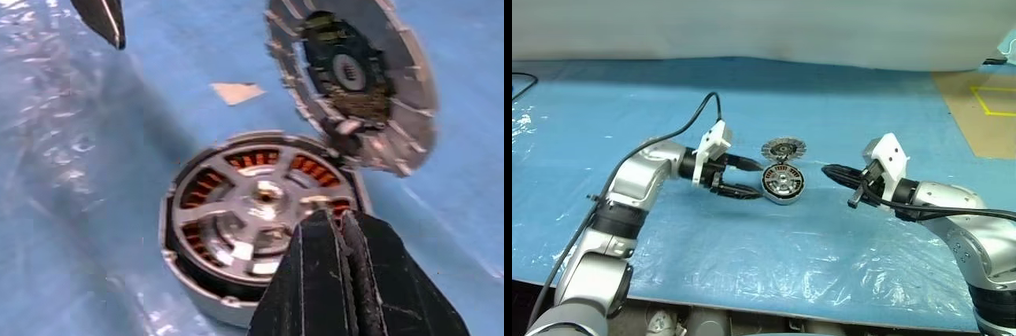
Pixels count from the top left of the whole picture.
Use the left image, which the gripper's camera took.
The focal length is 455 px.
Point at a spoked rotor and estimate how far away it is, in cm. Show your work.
Location: (258, 206)
Edge pixels: (179, 277), (321, 146)
Span in pixels = sqrt((321 - 179)^2 + (277 - 146)^2) = 193 px
Actual span ≈ 8.8 cm
Depth = focal length * actual span / span in pixels = 455 * 8.8 / 193 = 20.7 cm
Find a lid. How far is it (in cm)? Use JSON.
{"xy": [354, 62], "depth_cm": 17.3}
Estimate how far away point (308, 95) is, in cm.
20.6
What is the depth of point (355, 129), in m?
0.20
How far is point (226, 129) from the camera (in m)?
0.28
